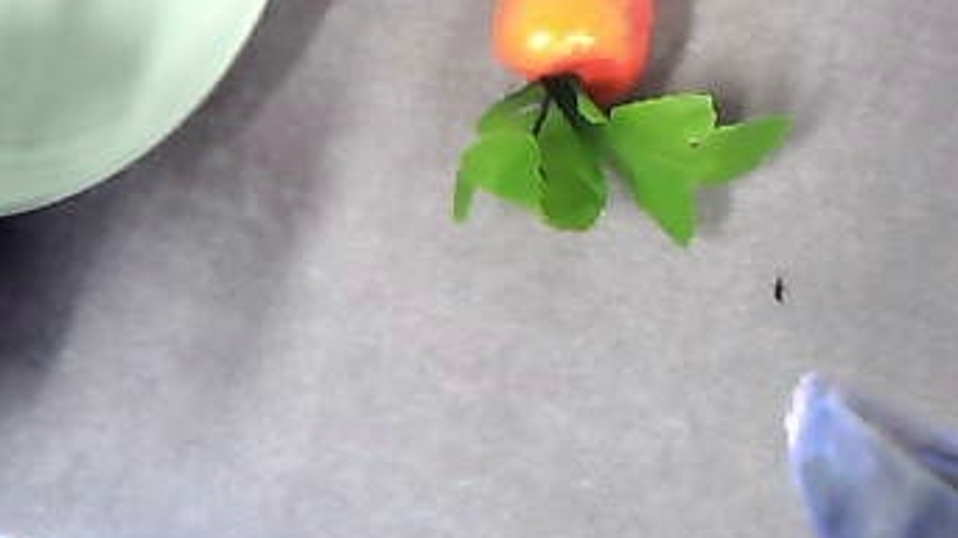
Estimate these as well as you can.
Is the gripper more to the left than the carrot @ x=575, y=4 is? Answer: yes
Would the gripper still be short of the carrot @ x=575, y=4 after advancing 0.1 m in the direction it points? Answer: yes
